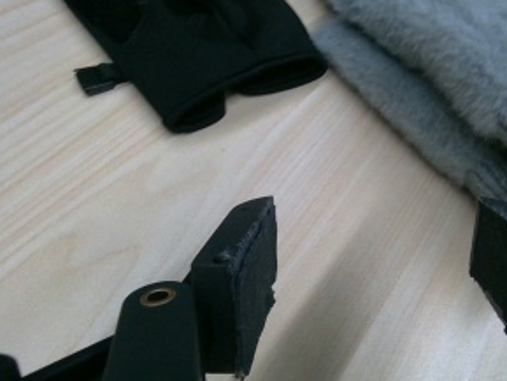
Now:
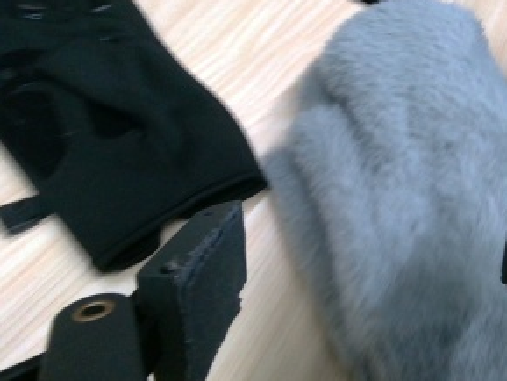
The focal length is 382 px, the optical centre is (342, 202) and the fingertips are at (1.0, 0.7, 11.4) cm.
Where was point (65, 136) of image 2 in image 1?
[140, 3]
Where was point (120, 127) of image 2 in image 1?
[188, 9]
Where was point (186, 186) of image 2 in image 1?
[250, 58]
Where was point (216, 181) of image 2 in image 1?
[278, 56]
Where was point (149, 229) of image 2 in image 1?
[217, 90]
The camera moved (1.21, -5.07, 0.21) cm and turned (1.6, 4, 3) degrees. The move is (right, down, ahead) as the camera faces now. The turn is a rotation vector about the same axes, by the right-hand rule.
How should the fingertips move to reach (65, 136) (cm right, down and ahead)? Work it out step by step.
Match in image 1: (140, 3)
Lens distortion: small
With the camera's turn undone = (140, 3) rotated by (-1.6, -4, -3) degrees = (97, 20)
Parallax in y = 20 - 136 = -116 px
Pixels from centre = 20 - 202 = -182 px
Depth = (focal length * move down - pixels from centre * move ahead) / parallax = (382 * (-5.07) - (-182) * 0.21) / (-116) = (-1936.74 - (-38.22)) / (-116) = -1898.52 / (-116) = 16.4 cm
Right of the camera = (x - centre x) * depth / focal length = (65 - 342) * 16.4 / 382 = -11.9 cm
Down from the camera = (y - centre y) * depth / focal length = (136 - 202) * 16.4 / 382 = -2.8 cm
Offset = (right, down, depth) - fingertips = (-11.9, -2.8, 16.4) - (1.0, 0.7, 11.4) = (-12.9, -3.5, 5.0) cm
Between the fingers? no
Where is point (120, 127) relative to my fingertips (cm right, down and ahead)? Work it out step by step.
Match in image 1: (188, 9)
Lens distortion: small
With the camera's turn undone = (188, 9) rotated by (-1.6, -4, -3) degrees = (148, 25)
Parallax in y = 25 - 127 = -102 px
Pixels from centre = 25 - 202 = -177 px
Depth = (focal length * move down - pixels from centre * move ahead) / parallax = (382 * (-5.07) - (-177) * 0.21) / (-102) = (-1936.74 - (-37.17)) / (-102) = -1899.57 / (-102) = 18.6 cm
Right of the camera = (x - centre x) * depth / focal length = (120 - 342) * 18.6 / 382 = -10.8 cm
Down from the camera = (y - centre y) * depth / focal length = (127 - 202) * 18.6 / 382 = -3.7 cm
Offset = (right, down, depth) - fingertips = (-10.8, -3.7, 18.6) - (1.0, 0.7, 11.4) = (-11.8, -4.4, 7.2) cm
Between the fingers? no
